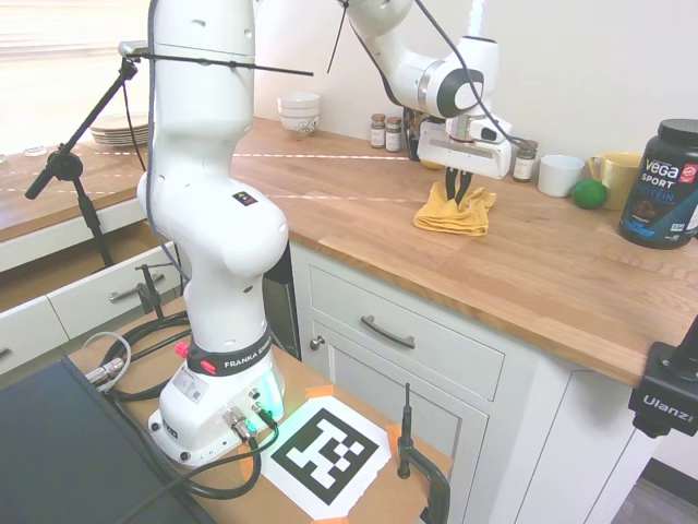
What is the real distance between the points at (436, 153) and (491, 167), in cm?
12.4
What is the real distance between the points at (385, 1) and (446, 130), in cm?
34.5
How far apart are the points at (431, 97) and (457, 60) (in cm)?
7.9
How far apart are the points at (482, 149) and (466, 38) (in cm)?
20.9
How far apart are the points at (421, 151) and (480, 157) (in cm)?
13.6
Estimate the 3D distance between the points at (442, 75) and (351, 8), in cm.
21.5
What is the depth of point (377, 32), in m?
0.63
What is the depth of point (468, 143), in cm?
87.8
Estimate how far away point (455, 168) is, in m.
0.94
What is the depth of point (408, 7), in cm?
60.5
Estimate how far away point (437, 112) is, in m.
0.78
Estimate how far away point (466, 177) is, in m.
0.93
